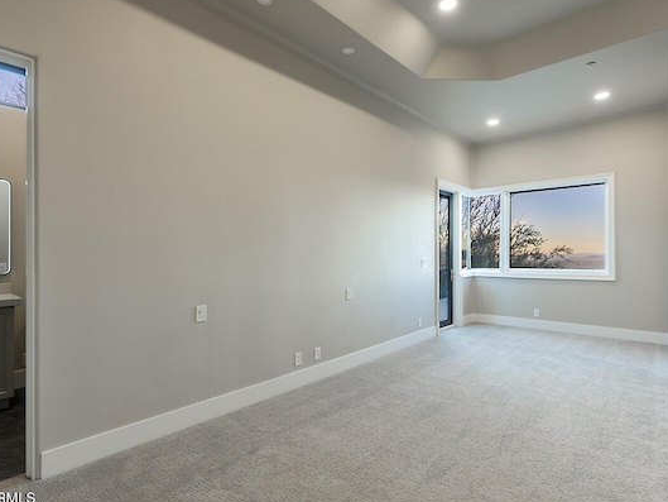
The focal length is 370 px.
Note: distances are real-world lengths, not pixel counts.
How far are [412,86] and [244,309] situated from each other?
10.1 ft

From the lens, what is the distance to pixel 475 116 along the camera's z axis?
204 inches

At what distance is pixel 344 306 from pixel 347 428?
1458 millimetres

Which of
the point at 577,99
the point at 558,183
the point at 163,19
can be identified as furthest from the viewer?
the point at 558,183

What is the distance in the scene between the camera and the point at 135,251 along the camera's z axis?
2.47 metres

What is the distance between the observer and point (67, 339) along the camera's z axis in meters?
2.20

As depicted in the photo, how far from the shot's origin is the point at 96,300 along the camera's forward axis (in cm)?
231

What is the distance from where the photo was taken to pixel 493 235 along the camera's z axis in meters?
6.52

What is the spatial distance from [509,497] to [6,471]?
109 inches

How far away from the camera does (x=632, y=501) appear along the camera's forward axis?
177cm

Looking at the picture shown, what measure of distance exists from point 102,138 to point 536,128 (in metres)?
5.70

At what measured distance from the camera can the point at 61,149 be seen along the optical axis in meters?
2.18

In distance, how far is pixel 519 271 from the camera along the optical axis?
6.16 meters

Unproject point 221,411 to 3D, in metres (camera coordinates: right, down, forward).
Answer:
(-0.85, 1.23, 2.88)

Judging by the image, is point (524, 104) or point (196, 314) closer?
point (196, 314)

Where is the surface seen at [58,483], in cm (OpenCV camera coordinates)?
(-147, 124, 205)

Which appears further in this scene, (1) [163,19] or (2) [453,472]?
(1) [163,19]

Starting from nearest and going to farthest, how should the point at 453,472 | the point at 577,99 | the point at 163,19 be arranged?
the point at 453,472 → the point at 163,19 → the point at 577,99

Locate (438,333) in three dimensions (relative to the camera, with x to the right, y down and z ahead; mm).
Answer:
(1581, 1232, 5513)

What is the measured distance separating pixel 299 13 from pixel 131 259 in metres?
2.22

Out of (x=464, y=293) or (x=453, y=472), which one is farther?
(x=464, y=293)

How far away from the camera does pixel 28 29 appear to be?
2.08 metres

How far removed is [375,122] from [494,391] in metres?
3.14
